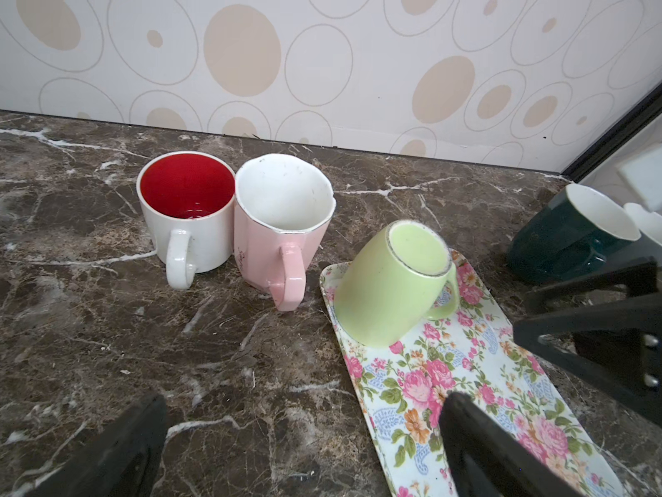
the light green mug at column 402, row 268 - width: 81 mm
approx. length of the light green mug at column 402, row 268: 117 mm
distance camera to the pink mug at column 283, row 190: 264 mm
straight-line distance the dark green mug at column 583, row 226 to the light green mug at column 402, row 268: 255 mm
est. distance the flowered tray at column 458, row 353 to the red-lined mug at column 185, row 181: 332 mm
